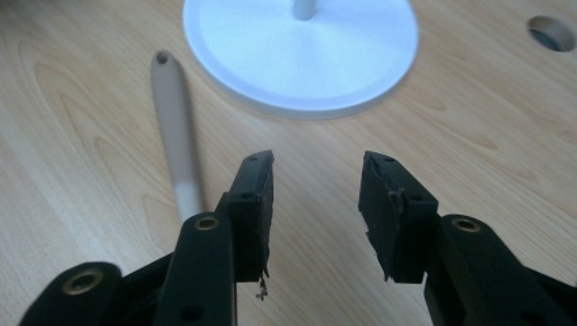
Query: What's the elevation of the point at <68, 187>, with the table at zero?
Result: It's 0 millimeters up.
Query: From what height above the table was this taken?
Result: The camera is at 196 millimeters.
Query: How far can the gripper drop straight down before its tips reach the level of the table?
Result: I'd estimate 90 millimeters.
